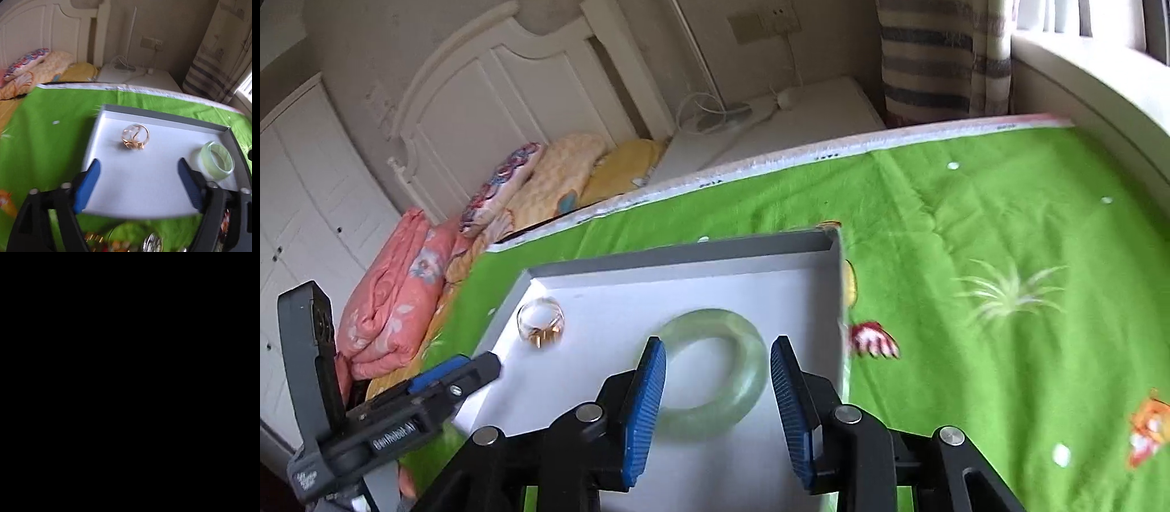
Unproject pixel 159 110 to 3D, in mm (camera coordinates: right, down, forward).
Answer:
(73, -35, 271)

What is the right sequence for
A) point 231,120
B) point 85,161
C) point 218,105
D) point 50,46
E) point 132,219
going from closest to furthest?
1. point 132,219
2. point 85,161
3. point 231,120
4. point 218,105
5. point 50,46

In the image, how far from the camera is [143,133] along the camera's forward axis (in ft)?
0.699

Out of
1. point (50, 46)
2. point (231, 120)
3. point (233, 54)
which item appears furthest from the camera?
point (50, 46)

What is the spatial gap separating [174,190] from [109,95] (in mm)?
236

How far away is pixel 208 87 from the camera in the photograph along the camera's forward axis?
619 mm

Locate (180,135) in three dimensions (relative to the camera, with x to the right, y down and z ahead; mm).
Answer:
(103, 18, 220)

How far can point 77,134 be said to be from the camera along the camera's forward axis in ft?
0.645

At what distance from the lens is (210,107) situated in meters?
0.328

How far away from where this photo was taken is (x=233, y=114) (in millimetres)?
334

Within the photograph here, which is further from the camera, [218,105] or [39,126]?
[218,105]

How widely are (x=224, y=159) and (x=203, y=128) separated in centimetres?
8.1

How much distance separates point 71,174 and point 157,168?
0.399 feet

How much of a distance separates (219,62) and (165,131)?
672mm

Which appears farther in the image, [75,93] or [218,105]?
[218,105]

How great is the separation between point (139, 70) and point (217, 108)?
2.040 feet

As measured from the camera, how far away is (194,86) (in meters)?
0.656

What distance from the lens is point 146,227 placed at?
110 mm

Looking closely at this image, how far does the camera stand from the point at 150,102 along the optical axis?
0.286 m

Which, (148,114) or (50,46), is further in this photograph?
(50,46)

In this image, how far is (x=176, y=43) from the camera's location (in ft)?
2.431

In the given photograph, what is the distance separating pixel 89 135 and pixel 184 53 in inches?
38.77

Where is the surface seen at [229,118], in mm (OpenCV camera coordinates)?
(344, -28, 310)
